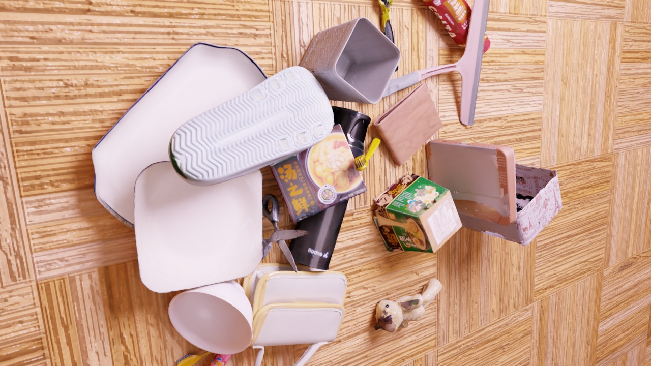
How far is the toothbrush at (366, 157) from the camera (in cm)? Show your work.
Edge pixels: (375, 137), (356, 170)
Physical size across the view ≈ 5.7 cm
Size in the image = √((375 − 356)² + (170 − 137)²) = 38 px
Focal length ≈ 470 px
Depth = focal length × physical size / size in the image = 470 × 5.7 / 38 = 70.5 cm
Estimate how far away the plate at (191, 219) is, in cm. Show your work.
Edge pixels: (169, 162), (169, 292)
Physical size across the view ≈ 16.5 cm
Size in the image = 292 − 162 = 130 px
Depth = focal length × physical size / size in the image = 470 × 16.5 / 130 = 59.7 cm
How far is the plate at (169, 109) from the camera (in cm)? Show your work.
Edge pixels: (239, 49), (100, 203)
Physical size across the view ≈ 26.8 cm
Size in the image = √((239 − 100)² + (203 − 49)²) = 207 px
Depth = focal length × physical size / size in the image = 470 × 26.8 / 207 = 60.9 cm
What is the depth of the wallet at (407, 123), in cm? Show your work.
Edge pixels: (384, 142), (435, 103)
Physical size across the view ≈ 11.0 cm
Size in the image = √((435 − 384)² + (142 − 103)²) = 64 px
Depth = focal length × physical size / size in the image = 470 × 11.0 / 64 = 80.8 cm
